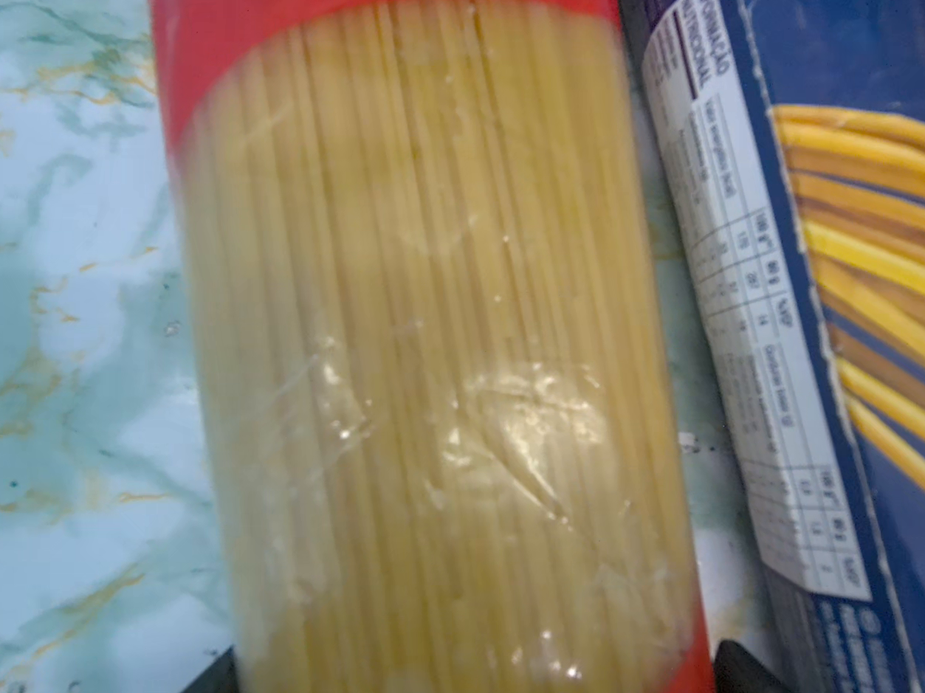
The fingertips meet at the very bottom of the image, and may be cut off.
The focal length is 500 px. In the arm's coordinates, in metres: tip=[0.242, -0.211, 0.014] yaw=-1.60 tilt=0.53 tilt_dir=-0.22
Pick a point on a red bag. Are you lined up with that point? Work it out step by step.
Red bag: pixel (434, 356)
Going straight down, the gripper lands at: (478, 668)
Offset right in the image ~ -0.009 m
Offset up in the image ~ 0.054 m
Image right, in the arm's axes = (cos(yaw), sin(yaw)) = (cos(-1.60), sin(-1.60)) = (-0.029, -1.000)
Image up, in the arm's axes = (-sin(yaw), cos(yaw)) = (1.000, -0.029)
Move = offset right * image right + offset up * image up = -0.009 * (-0.029, -1.000) + 0.054 * (1.000, -0.029) = (0.054, 0.007) m
Goal = tip + move = (0.242, -0.211) + (0.054, 0.007) = (0.296, -0.204) m
Length of the move = sqrt(0.054**2 + 0.007**2) = 0.054 m
Lined up (within 0.02 m)? 0.054 >= 0.02, so no
